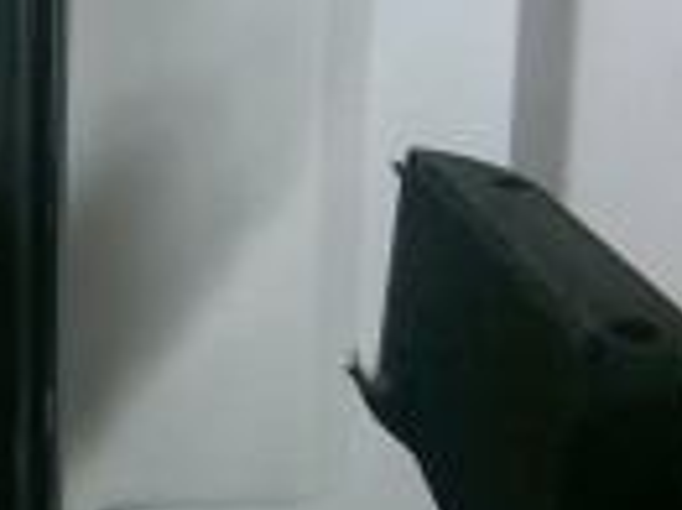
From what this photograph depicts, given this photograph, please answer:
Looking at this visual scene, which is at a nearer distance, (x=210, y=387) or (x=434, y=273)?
(x=434, y=273)

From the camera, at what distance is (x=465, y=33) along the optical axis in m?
0.170

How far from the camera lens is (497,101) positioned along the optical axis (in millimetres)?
173

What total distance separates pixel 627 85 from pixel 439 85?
28 millimetres

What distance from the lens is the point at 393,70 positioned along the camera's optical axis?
167 mm

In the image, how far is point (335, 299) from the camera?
0.552ft

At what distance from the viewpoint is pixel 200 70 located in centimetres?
15.8

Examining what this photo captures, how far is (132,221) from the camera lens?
0.515ft

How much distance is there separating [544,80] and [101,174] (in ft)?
0.216

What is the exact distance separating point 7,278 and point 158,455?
0.258 feet

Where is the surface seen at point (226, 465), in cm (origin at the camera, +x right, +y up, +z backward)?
(-1.7, -3.1, -16.6)

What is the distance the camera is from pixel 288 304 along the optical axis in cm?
16.6

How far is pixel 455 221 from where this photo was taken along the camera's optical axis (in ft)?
0.322

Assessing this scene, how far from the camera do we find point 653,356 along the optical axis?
0.259ft

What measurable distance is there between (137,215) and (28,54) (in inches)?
2.79

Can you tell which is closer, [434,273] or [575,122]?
[434,273]

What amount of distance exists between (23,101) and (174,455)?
8.6 cm

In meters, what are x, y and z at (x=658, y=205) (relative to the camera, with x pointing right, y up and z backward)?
(0.045, 0.008, -0.182)

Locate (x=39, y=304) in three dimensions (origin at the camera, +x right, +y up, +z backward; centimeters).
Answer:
(-2.5, -0.4, -9.1)
